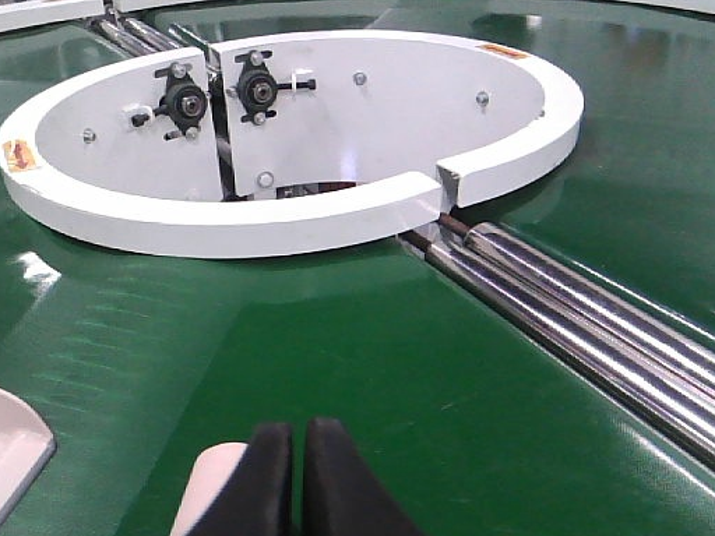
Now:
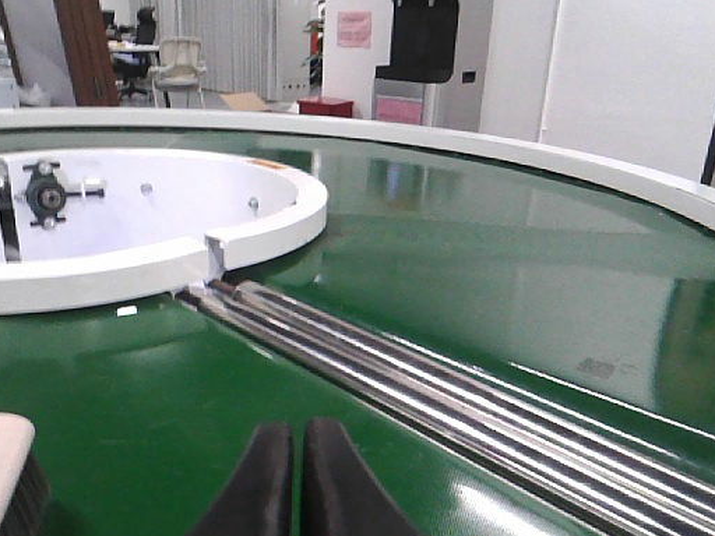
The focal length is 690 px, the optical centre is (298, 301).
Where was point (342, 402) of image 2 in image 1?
[612, 420]
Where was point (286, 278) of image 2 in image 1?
[529, 214]
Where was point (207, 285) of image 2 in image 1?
[434, 222]
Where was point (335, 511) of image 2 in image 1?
on the gripper
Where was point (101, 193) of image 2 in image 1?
[312, 84]
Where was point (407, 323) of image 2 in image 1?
[690, 297]
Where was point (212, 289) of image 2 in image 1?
[440, 227]
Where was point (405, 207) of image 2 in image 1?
[679, 108]
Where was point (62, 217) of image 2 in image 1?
[272, 111]
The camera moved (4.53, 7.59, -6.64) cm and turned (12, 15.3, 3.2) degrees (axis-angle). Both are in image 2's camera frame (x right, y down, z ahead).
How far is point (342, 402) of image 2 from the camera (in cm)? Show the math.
Match in image 1: (612, 420)
Lens distortion: small
With the camera's turn undone = (612, 420) rotated by (-12, -15.3, -3.2) degrees = (430, 548)
Disparity in y = 548 - 402 = 146 px
Pixels from centre = 548 - 301 = 247 px
Depth = (focal length * move down - pixels from centre * move ahead) / disparity = (690 * 7.59 - 247 * (-6.64)) / 146 = (5237.1 - (-1640.08)) / 146 = 6877.18 / 146 = 47.1 cm
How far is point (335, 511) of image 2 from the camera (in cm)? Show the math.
Match in image 1: it moves with the camera, so can't triangulate
Estimated depth: about 8.7 cm
